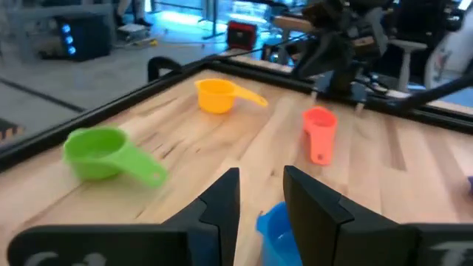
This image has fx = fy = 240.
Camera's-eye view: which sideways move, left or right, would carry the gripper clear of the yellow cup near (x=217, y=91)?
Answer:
Right
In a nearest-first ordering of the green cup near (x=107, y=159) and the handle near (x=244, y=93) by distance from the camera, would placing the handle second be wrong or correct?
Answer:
Correct
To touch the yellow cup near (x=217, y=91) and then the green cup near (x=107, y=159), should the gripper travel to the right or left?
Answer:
Left
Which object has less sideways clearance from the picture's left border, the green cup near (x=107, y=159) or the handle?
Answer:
The green cup
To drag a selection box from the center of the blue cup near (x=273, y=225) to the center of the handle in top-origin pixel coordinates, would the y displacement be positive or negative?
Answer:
Negative
